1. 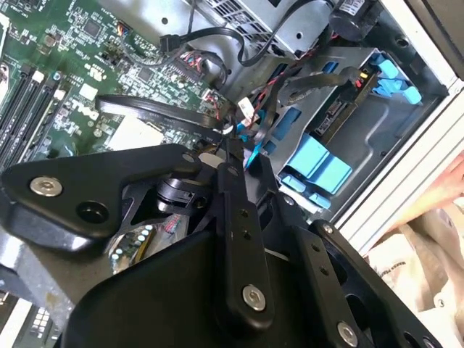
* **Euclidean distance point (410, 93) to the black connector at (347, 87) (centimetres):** 5
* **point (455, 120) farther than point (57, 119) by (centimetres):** 16
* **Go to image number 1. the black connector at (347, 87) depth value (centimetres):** 20
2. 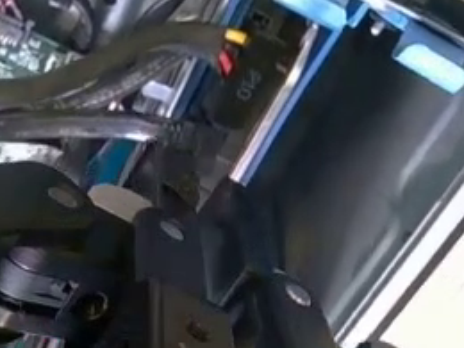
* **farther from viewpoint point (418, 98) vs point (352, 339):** point (418, 98)
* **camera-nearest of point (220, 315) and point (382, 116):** point (220, 315)
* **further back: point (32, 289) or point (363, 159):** point (363, 159)
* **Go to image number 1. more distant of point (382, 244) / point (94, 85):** point (382, 244)
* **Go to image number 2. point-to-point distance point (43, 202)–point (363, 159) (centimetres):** 15
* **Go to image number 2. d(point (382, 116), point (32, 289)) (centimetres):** 16
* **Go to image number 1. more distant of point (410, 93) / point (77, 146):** point (77, 146)
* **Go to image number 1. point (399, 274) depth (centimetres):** 61
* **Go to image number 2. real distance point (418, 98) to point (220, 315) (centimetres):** 15
